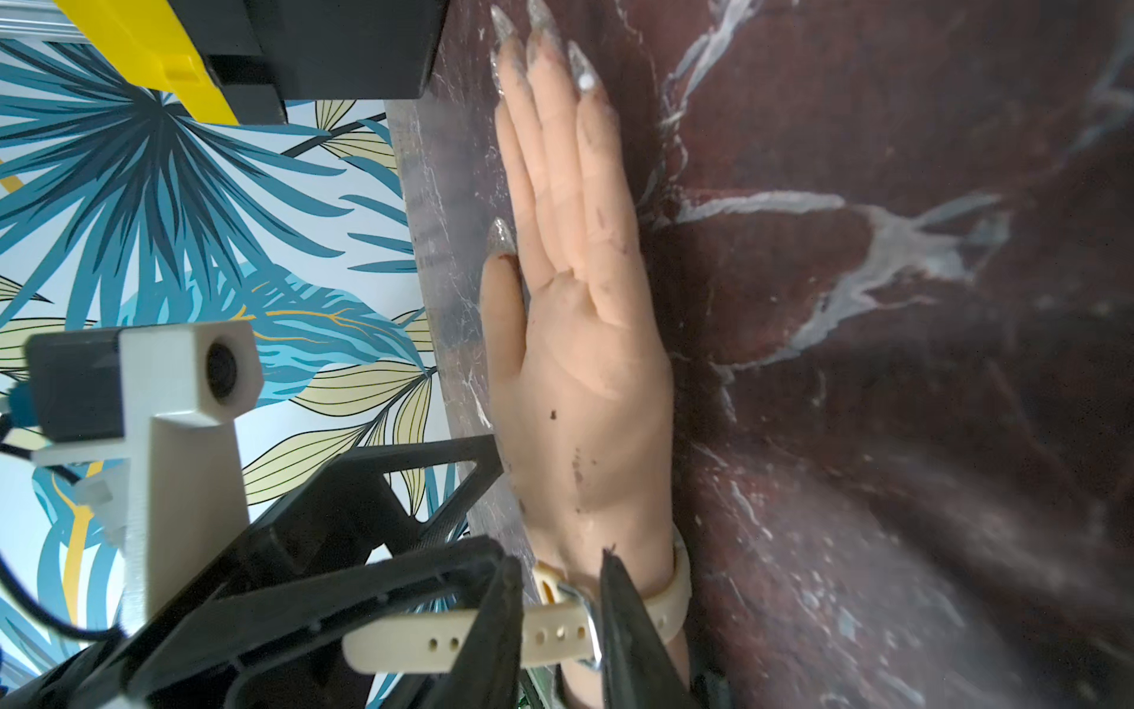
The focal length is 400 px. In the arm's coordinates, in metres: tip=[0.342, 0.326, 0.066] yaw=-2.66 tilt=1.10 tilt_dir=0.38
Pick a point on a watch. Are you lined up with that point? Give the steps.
Watch: at (552, 636)
Spot straight below the gripper: (724, 500)
Offset right in the picture ≈ -0.006 m
Offset up in the picture ≈ -0.029 m
Picture right, in the arm's axes = (cos(yaw), sin(yaw)) = (cos(-2.66), sin(-2.66)) = (-0.886, -0.463)
Picture up, in the arm's axes = (-sin(yaw), cos(yaw)) = (0.463, -0.886)
Move = offset right × picture right + offset up × picture up = -0.006 × (-0.886, -0.463) + (-0.029) × (0.463, -0.886) = (-0.008, 0.028) m
New position = tip + move = (0.342, 0.326) + (-0.008, 0.028) = (0.334, 0.354) m
Length of the move = √((-0.008)² + 0.028²) = 0.029 m
Lined up (within 0.02 m)? 0.029 ≥ 0.02, so no
